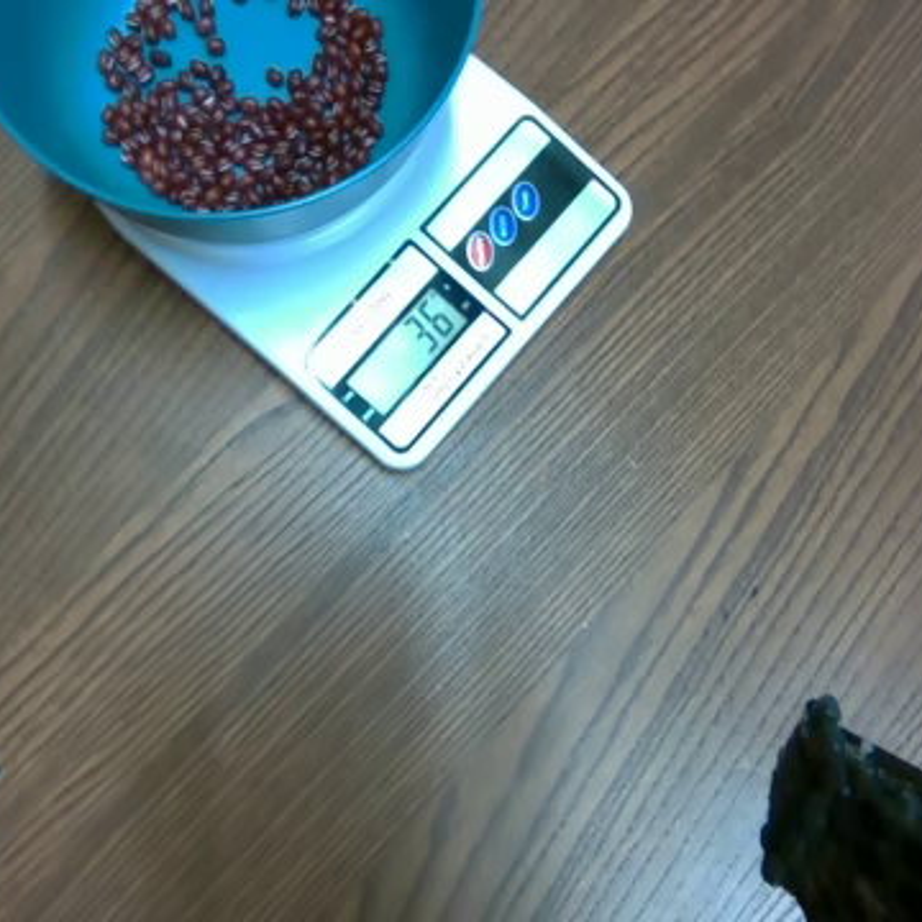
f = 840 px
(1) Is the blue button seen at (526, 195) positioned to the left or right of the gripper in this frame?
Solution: Right, I think.
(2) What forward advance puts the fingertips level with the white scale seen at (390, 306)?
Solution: 254 millimeters along the approach axis.
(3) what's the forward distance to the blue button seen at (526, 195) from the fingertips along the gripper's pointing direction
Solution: The blue button seen at (526, 195) is 283 millimeters ahead.
